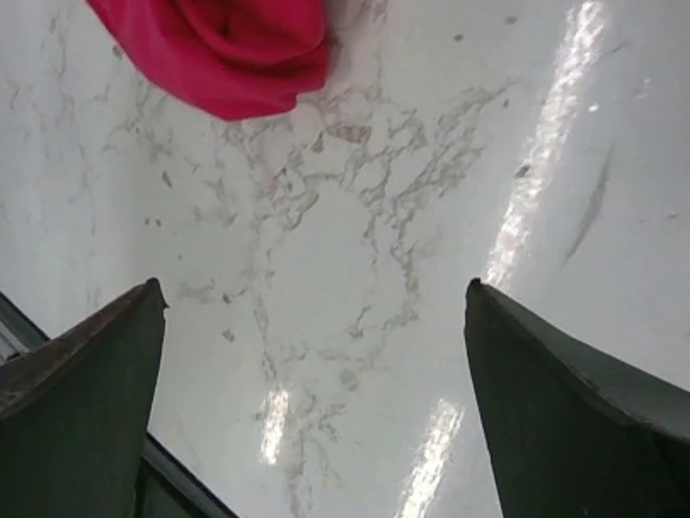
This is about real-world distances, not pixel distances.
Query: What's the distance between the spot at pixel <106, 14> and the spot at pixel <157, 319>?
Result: 0.247 m
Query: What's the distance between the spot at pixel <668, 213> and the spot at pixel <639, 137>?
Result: 0.029 m
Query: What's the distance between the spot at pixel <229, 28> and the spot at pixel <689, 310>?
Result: 0.210 m
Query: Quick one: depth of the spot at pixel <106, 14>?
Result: 0.333 m
